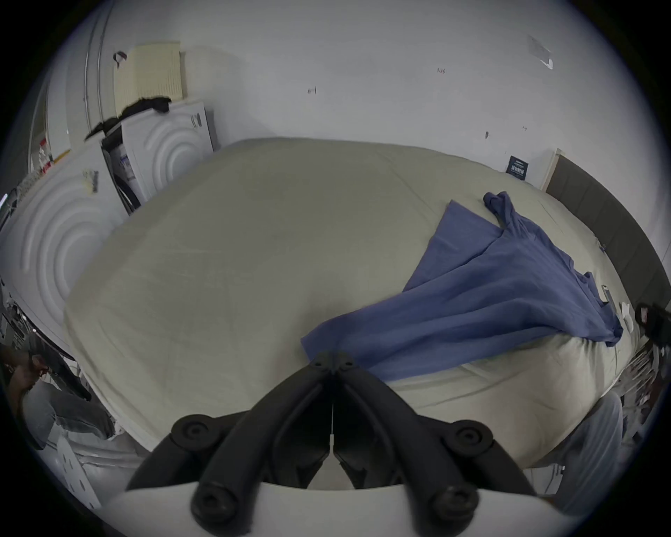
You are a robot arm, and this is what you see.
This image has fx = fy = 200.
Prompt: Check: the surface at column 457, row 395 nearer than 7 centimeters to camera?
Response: no

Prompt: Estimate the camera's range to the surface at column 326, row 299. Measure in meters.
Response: I'd say 0.223 meters.

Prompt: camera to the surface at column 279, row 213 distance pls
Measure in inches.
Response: 13.4 inches or so.

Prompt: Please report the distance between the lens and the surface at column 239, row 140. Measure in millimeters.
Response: I'd say 940 millimeters.

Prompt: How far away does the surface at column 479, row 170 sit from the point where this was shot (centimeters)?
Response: The depth is 67.5 centimeters.

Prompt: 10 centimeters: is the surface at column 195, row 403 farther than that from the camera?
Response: yes

